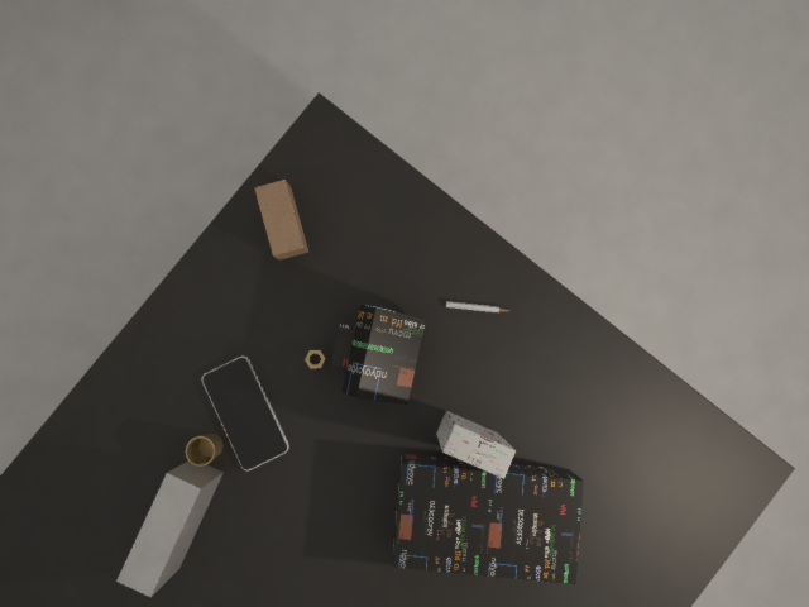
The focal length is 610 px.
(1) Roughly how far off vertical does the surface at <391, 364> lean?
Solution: 53 deg
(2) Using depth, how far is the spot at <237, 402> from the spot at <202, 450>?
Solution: 8.4 cm
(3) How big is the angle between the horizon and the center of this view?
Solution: 86 deg
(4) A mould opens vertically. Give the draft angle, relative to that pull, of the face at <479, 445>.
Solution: 90 deg
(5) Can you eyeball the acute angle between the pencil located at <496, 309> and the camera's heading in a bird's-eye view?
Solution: 85 deg
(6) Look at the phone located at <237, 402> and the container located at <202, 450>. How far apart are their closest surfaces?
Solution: 1.0 cm
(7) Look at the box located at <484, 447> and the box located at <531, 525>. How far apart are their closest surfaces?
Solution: 0.8 cm
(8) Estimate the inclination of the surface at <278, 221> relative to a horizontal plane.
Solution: 0 deg
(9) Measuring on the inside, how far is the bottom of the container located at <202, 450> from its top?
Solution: 4.1 cm
